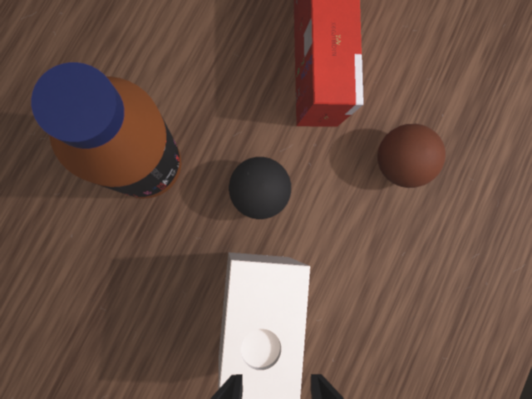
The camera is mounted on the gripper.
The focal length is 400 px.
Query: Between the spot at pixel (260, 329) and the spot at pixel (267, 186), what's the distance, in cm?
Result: ~9 centimeters
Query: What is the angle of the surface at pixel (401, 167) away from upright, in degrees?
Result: ~39 deg
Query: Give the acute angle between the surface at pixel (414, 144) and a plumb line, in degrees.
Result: ~67 deg
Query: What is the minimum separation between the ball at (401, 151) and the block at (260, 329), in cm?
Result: ~9 centimeters
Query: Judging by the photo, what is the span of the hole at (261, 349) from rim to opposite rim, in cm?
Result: ~2 centimeters
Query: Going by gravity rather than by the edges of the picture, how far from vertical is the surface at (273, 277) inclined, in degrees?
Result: ~90 deg
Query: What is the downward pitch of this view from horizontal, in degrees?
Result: ~82 deg
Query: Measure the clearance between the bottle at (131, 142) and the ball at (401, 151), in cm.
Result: ~14 centimeters
